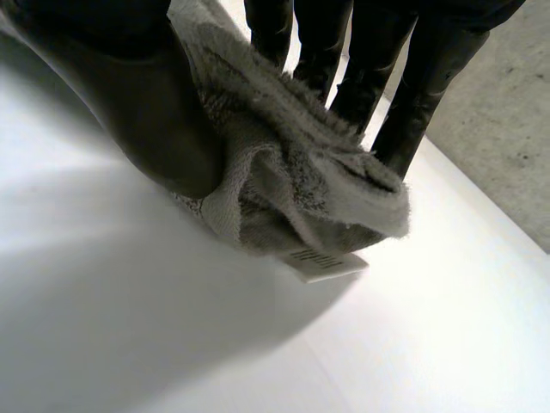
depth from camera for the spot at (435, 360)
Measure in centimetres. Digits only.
17.7
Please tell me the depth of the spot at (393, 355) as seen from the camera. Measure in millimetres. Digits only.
161
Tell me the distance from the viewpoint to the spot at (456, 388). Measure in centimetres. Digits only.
17.2
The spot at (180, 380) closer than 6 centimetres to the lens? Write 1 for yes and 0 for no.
0
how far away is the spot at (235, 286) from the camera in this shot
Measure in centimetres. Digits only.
13.8
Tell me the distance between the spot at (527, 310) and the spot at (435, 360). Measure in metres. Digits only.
0.185
